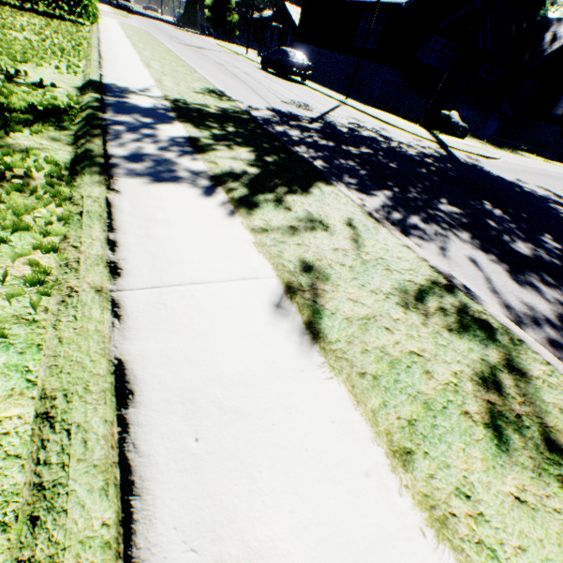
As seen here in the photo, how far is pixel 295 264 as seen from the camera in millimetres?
2672

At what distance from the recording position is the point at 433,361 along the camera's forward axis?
6.97 ft

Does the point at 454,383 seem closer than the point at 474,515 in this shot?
No

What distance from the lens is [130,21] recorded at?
28.0 m

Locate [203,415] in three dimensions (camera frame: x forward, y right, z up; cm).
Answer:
(144, -37, -65)

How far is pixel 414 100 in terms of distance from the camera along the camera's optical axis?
26.3 meters

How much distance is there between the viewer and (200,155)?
14.0ft

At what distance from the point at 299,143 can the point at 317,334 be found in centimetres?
599

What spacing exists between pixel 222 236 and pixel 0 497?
6.90 ft

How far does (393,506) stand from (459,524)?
1.01ft

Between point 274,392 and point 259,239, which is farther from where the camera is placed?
point 259,239

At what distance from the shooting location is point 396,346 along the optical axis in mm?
2154

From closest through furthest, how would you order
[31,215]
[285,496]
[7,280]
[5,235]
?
[285,496] < [7,280] < [5,235] < [31,215]

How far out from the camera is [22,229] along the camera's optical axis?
89.9 inches

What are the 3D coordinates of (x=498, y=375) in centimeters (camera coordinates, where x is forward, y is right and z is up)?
(218, 160, -69)

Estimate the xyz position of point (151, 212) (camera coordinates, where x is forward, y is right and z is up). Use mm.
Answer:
(2778, -1193, 634)

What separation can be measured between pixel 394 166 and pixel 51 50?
9216 millimetres

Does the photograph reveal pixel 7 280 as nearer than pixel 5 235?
Yes

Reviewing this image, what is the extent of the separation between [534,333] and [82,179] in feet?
15.5

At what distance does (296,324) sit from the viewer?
2.09 m

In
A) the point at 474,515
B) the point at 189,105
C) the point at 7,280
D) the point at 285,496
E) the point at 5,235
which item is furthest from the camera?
the point at 189,105

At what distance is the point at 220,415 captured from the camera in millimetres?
1458

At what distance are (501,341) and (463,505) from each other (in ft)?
5.31
